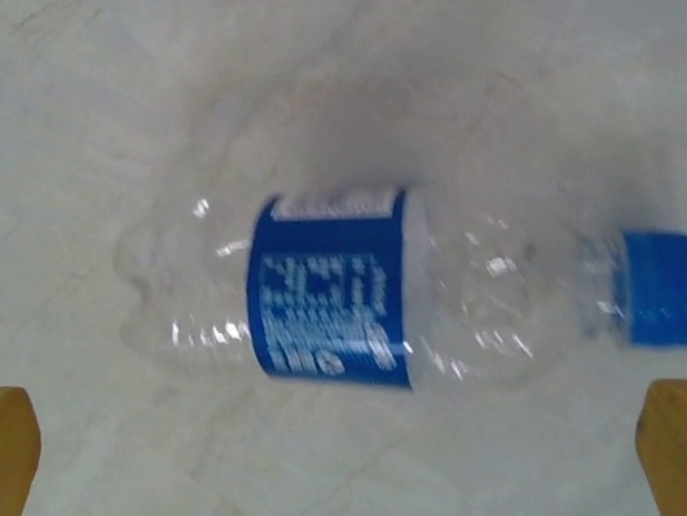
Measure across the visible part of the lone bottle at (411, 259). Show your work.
True size ≈ 5.1 cm
Opposite edges: (405, 386), (415, 190)
Apparent size = √((415 − 405)² + (386 − 190)²) = 196 px
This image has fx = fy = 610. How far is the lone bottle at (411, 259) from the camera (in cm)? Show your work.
Depth = focal length × true size / apparent size = 610 × 5.1 / 196 = 15.9 cm
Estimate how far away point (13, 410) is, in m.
0.09
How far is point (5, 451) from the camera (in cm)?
8.5
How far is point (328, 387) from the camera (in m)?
0.22
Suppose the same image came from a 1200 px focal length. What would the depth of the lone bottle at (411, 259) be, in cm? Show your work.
Depth = focal length × true size / apparent size = 1200 × 5.1 / 196 = 31.2 cm
